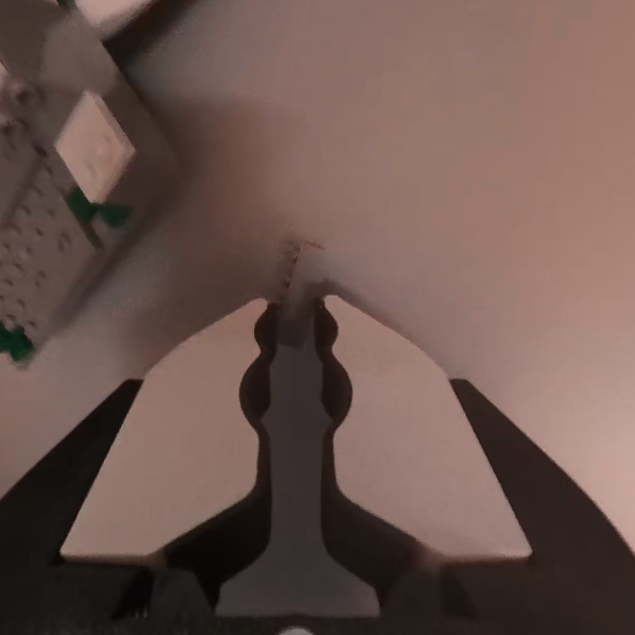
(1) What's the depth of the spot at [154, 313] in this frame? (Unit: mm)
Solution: about 172 mm
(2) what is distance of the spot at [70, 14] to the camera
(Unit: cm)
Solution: about 10.9 cm
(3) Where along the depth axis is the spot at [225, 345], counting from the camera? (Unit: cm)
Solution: about 10.5 cm
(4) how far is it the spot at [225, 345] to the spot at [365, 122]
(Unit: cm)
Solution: about 9.0 cm
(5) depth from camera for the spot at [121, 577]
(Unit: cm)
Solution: about 5.8 cm
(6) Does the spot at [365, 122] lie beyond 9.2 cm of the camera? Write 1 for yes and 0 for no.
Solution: 1
